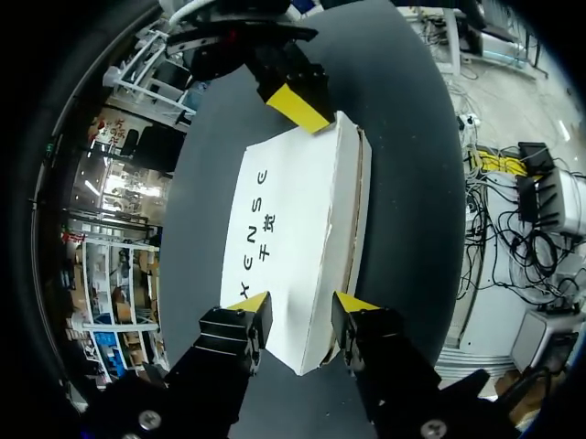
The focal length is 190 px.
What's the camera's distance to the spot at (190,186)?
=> 16.2 in
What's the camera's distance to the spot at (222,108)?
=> 15.6 in
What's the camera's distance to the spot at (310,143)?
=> 5.8 in
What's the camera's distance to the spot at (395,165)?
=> 6.2 in
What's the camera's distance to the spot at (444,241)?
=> 5.0 in
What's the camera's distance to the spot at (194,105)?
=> 81.4 in
